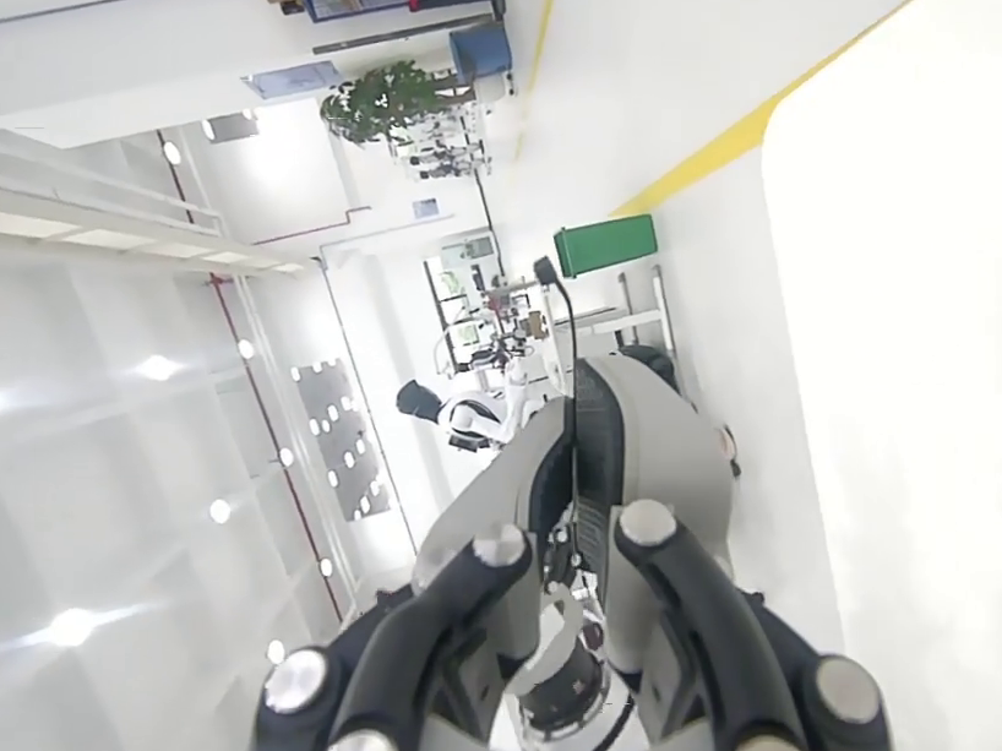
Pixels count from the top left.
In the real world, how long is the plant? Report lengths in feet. 4.0 ft.
